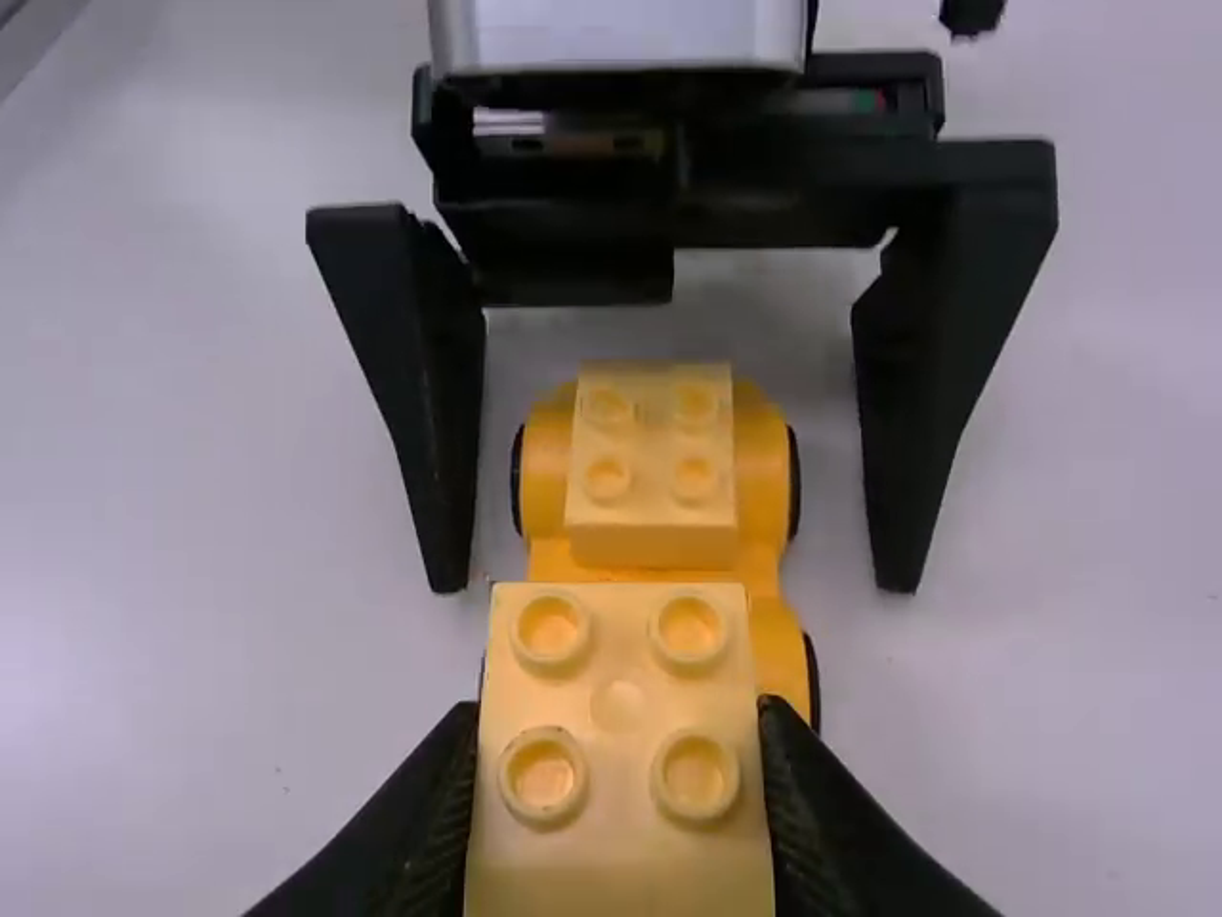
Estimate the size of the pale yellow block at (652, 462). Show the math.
Physical size ≈ 4.2 cm
Edge pixels: (651, 565), (654, 365)
Size in pixels = √((654 − 651)² + (565 − 365)²) = 200 px
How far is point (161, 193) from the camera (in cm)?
25.9
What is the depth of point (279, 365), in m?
0.214
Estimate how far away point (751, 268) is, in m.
0.223
